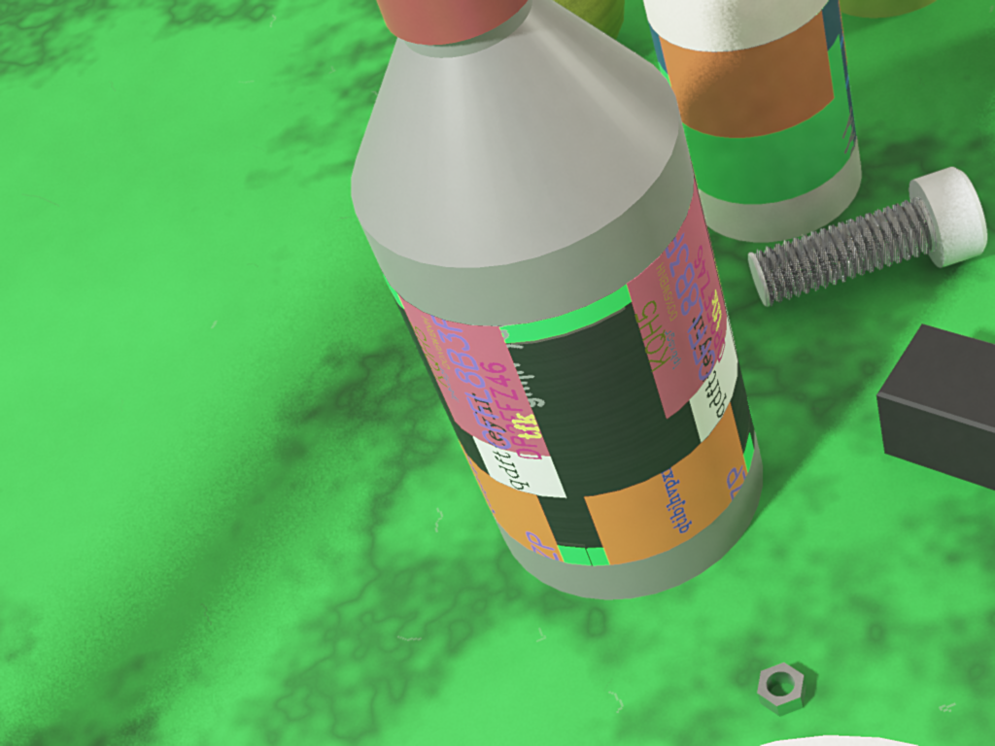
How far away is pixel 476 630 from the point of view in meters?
0.39

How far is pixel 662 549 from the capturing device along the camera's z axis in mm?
368

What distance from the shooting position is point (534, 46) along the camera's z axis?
292 millimetres

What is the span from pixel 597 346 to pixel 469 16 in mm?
73

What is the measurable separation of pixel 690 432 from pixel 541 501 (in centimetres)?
3.8

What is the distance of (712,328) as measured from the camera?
0.34 meters

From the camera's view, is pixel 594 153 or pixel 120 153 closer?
pixel 594 153

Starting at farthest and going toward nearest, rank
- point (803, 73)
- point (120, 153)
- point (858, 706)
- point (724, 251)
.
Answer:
point (120, 153), point (724, 251), point (803, 73), point (858, 706)

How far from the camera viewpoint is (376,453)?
1.429 feet

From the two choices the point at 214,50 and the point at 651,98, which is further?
the point at 214,50

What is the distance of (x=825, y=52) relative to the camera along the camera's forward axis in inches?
16.13

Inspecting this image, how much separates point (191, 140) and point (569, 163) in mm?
296

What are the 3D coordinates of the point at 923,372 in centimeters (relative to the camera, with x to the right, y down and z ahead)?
(10.1, 0.0, 37.2)

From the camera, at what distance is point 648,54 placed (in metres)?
0.52

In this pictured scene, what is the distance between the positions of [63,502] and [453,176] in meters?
0.21

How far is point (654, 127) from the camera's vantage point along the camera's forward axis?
0.31m

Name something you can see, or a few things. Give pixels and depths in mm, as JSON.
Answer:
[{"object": "nut", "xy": [780, 677], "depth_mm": 353}]

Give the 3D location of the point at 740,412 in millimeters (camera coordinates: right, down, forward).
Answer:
(57, 9, 368)
